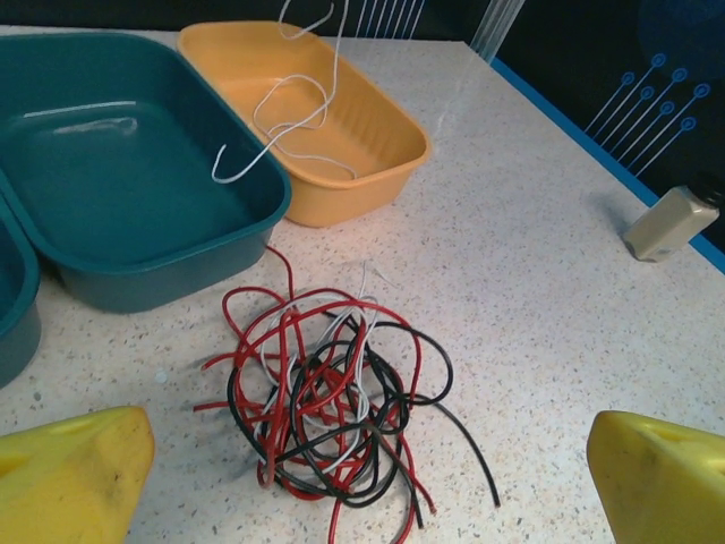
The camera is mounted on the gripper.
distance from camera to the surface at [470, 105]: 0.64 meters.
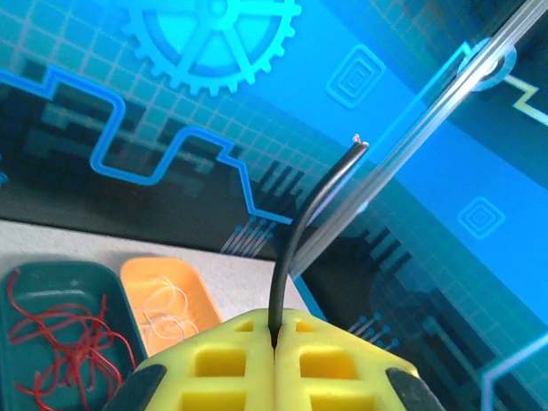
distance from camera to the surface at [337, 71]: 0.69 meters.
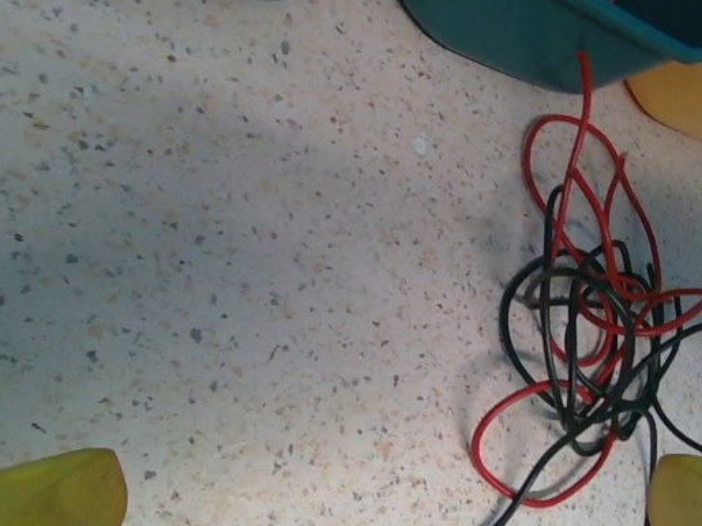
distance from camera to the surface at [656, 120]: 0.32 meters.
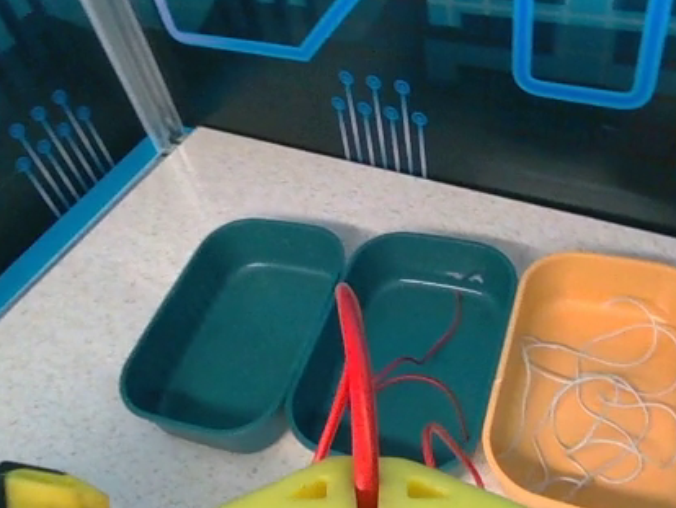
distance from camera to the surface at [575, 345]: 0.59 meters.
